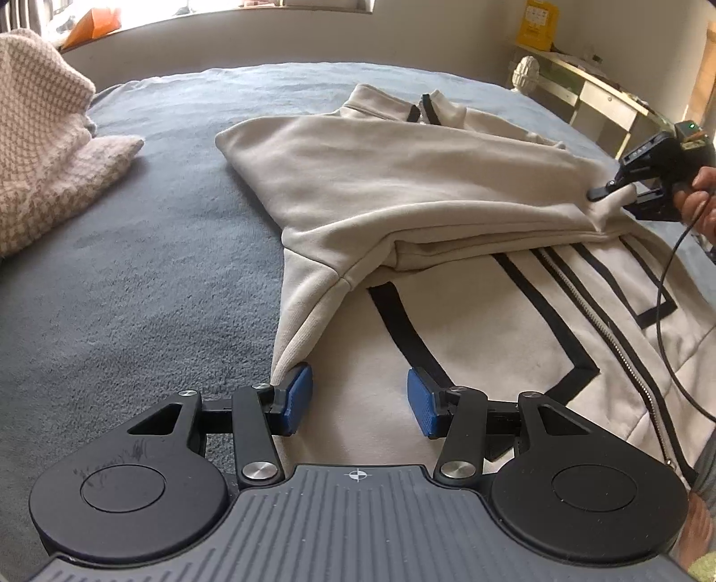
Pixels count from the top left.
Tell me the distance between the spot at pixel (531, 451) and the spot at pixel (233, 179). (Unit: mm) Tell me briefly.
They're about 293 millimetres apart.
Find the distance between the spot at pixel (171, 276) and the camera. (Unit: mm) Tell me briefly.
Somewhere near 193 millimetres.
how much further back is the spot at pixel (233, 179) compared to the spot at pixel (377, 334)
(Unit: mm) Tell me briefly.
About 86 millimetres.
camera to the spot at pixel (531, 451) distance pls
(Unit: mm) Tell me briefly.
Roughly 64 millimetres from the viewpoint.
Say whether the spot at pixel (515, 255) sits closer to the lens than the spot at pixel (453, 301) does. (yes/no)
No
